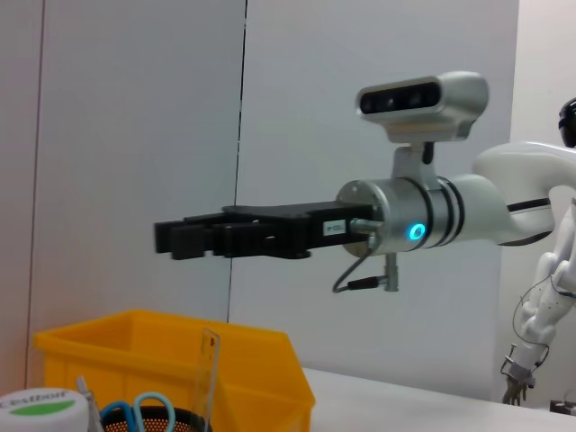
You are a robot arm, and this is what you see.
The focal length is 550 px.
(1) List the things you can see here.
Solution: A robot arm with a black gripper and a camera, a yellow-orange bin, blue-handled scissors, a mesh holder, a white lid, pale wall panels and part of another robot arm.
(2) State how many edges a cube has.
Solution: A cube has 12 edges.
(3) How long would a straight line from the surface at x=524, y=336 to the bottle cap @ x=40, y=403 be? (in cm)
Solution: about 190.1 centimetres
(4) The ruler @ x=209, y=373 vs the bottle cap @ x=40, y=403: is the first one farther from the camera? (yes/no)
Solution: yes
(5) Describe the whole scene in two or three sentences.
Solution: A white and silver robot arm with a black gripper and a camera mounted on top reaches in from the right over a white surface. Below it on the left are a yellow-orange bin, a pair of blue-handled scissors in a dark mesh holder, and a white round lid with a green mark. Pale panels stand behind, and part of another robot arm shows at the far right.
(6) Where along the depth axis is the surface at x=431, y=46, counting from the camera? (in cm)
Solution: about 77.4 centimetres
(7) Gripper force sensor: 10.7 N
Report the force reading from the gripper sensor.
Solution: 10.7 N
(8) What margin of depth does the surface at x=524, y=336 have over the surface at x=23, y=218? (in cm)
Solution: about 134.4 centimetres
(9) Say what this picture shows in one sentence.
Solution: It shows a robot arm with a black gripper held out above a white surface, near a yellow-orange bin and some stationery.
